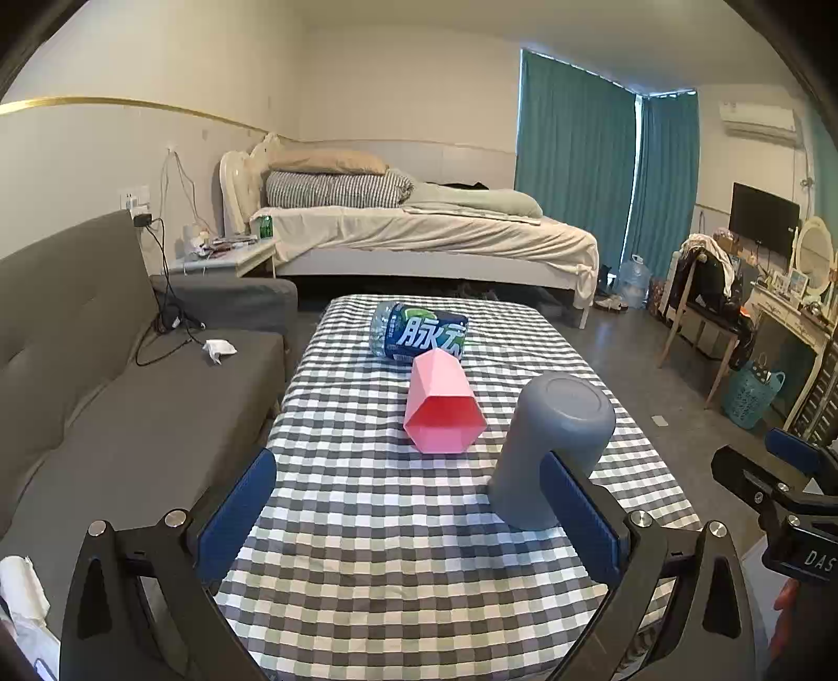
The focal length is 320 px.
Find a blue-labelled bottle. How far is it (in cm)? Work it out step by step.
Position in the image: (419, 333)
Opposite edges: (370, 327), (464, 346)
Size in pixels = √((464 - 370)² + (346 - 327)²) = 96 px
True size ≈ 11.1 cm
Depth = focal length · true size / size in pixels = 320 · 11.1 / 96 = 37.0 cm
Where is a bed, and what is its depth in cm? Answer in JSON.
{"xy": [419, 231], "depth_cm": 156.1}
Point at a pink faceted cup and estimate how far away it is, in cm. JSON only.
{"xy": [443, 409], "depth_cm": 25.1}
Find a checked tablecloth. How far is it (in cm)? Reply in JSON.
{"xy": [398, 524], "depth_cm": 20.8}
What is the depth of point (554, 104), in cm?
234.0
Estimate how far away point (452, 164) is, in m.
2.692
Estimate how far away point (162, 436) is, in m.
0.492
